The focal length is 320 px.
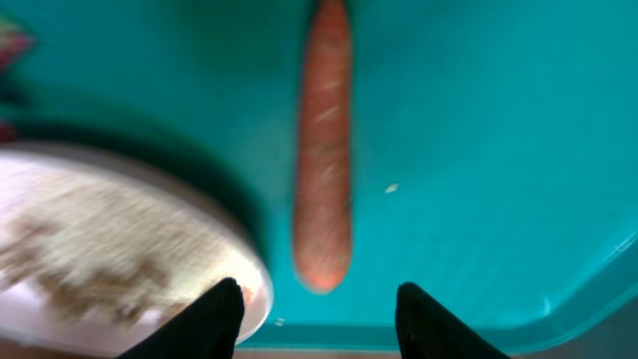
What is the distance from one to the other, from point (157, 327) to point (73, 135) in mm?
153

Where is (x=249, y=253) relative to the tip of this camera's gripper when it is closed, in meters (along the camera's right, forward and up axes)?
(-0.032, 0.056, -0.001)

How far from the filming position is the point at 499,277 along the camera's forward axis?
0.659 ft

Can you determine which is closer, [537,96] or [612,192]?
[537,96]

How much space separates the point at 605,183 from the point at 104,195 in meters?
0.229

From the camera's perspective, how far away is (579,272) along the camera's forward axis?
199mm

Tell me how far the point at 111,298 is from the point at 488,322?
259mm

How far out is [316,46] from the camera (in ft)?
0.330

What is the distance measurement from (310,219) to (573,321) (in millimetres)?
220

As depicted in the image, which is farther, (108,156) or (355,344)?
(355,344)

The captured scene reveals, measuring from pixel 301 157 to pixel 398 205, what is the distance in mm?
63

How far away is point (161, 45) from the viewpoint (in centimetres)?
10.7

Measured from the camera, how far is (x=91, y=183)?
136 millimetres

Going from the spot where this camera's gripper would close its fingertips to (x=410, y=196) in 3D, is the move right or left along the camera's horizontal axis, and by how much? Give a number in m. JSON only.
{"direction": "right", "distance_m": 0.044}

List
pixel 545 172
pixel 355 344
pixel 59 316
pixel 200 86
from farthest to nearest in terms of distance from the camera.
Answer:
pixel 355 344 > pixel 59 316 > pixel 545 172 > pixel 200 86

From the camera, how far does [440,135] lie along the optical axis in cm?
13.2

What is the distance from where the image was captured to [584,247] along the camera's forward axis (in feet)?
0.597

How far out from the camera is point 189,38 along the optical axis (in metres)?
0.106

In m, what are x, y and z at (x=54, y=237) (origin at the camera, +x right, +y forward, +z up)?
(-0.132, 0.159, -0.029)

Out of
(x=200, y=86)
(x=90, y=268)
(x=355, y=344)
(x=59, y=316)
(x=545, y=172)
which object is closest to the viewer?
(x=200, y=86)

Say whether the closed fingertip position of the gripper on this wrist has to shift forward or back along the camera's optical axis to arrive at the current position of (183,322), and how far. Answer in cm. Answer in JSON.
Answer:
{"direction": "back", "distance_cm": 2.9}

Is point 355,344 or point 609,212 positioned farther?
point 355,344

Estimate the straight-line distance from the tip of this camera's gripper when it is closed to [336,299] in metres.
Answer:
0.133

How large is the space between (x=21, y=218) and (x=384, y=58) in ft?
0.584

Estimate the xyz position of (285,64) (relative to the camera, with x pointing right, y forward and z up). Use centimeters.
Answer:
(-1.2, 11.2, 4.0)

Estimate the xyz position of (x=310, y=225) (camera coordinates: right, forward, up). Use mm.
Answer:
(-4, 136, -19)

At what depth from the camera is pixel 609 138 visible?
0.440 feet
